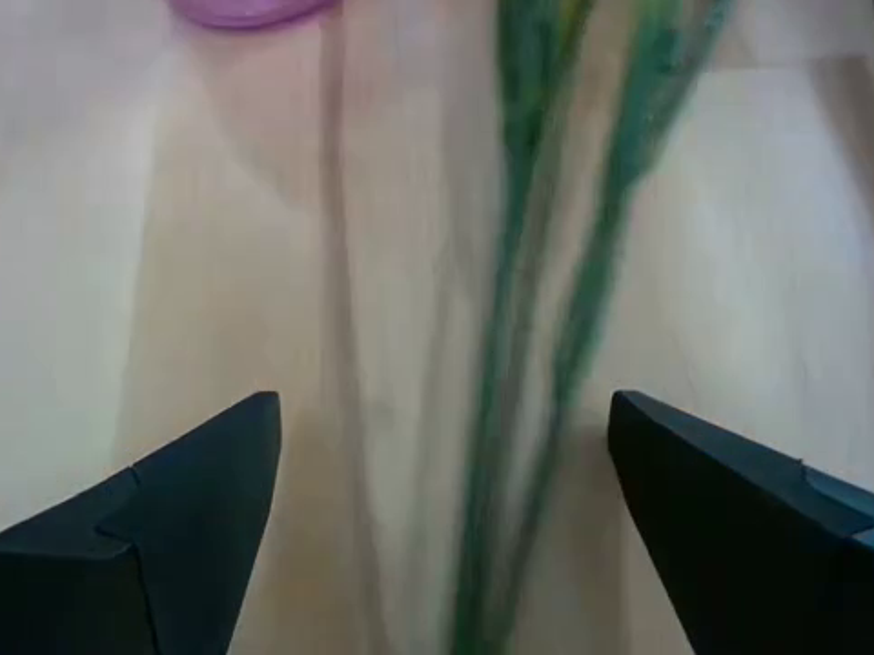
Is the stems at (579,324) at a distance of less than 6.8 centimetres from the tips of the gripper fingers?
Yes
